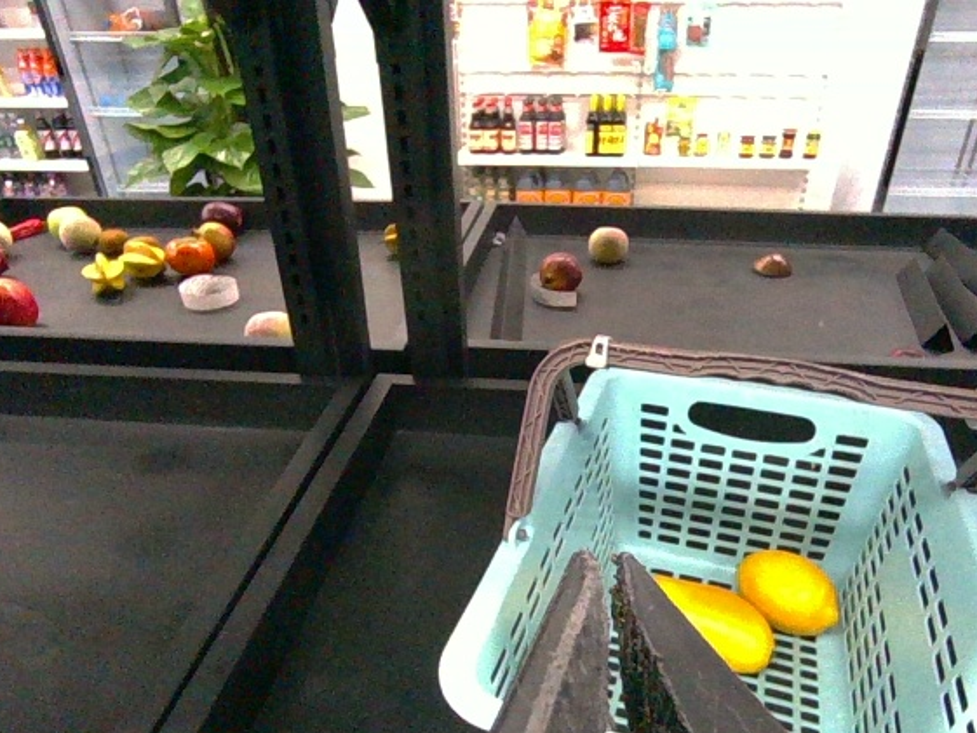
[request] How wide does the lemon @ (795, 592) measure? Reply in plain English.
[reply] I'd say 8.1 centimetres.
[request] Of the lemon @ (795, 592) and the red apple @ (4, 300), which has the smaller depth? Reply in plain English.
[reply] The lemon.
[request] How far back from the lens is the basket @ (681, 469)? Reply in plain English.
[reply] Around 62.9 centimetres.
